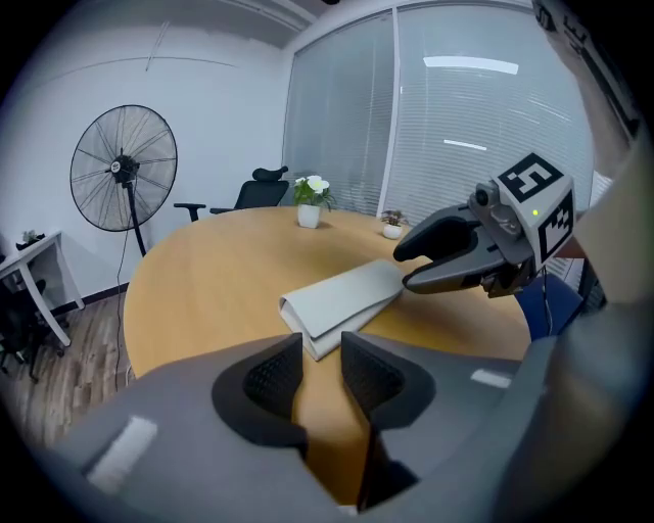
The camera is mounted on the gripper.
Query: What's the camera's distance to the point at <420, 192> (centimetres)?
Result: 70.4
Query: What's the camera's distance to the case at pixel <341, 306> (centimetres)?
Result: 13.5
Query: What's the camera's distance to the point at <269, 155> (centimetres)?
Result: 137.0
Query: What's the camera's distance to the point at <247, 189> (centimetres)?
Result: 124.1
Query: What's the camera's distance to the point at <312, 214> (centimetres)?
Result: 43.3
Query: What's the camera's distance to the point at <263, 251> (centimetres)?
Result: 27.8
